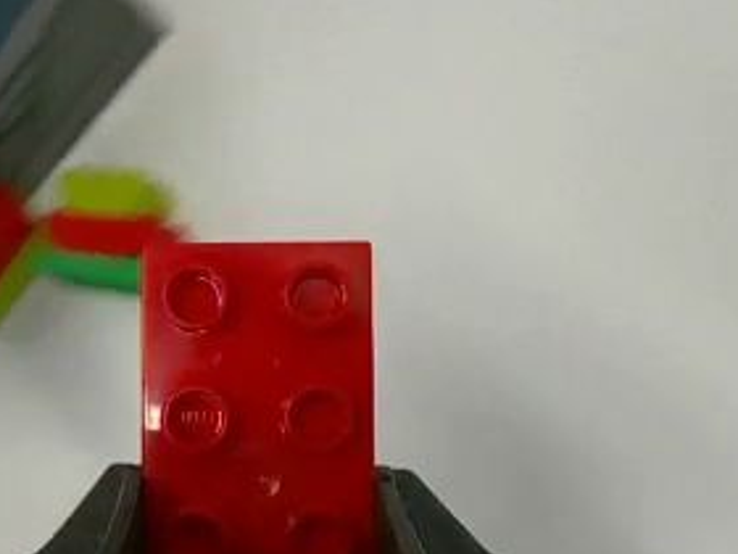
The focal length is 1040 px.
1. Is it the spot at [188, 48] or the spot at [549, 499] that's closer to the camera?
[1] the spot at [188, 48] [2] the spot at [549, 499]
2
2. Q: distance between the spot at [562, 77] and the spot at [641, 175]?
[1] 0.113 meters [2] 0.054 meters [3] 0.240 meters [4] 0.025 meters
2
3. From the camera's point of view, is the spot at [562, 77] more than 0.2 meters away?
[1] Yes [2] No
1
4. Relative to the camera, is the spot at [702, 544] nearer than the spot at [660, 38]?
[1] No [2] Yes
2
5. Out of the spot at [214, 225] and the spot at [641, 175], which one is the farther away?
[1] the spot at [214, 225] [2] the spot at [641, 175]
1
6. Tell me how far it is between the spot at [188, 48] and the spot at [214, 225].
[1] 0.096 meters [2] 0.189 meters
1
